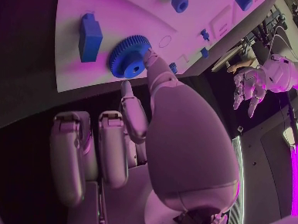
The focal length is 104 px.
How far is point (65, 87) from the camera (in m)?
0.111
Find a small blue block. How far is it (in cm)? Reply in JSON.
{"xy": [89, 38], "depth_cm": 5.8}
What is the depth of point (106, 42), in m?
0.098
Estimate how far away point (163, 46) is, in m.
0.167
